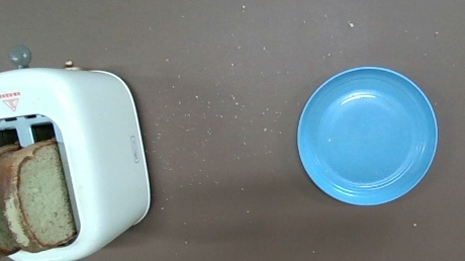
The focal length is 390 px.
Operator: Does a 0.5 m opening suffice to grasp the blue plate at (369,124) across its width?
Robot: yes
